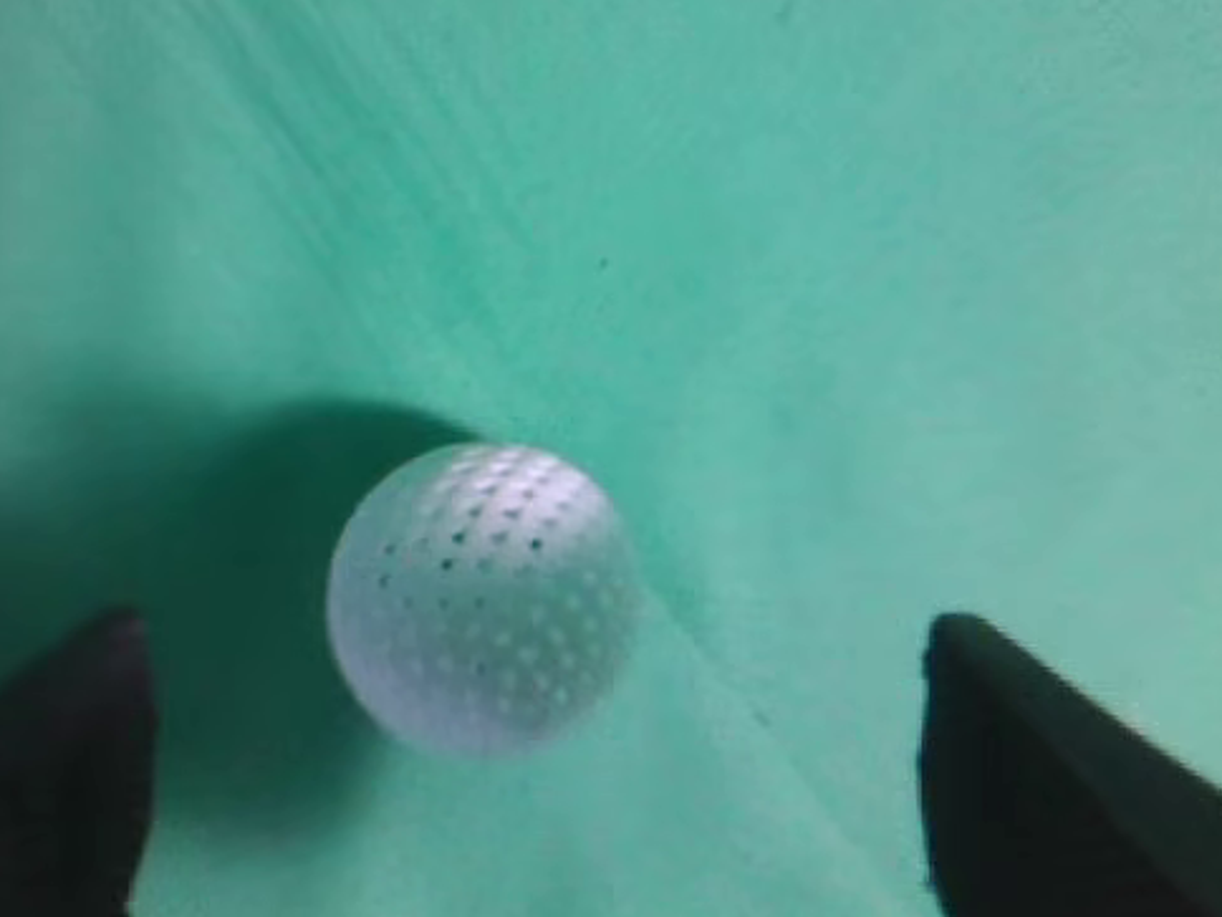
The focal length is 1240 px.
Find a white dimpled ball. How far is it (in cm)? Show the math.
Pixel: (486, 597)
Edges: (483, 445), (483, 754)
Span in pixels = 754 - 445 = 309 px
Actual span ≈ 3.8 cm
Distance = focal length · actual span / span in pixels = 1240 · 3.8 / 309 = 15.2 cm
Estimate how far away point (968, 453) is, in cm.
18.7
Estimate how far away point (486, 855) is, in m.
0.187
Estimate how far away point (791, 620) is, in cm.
18.7
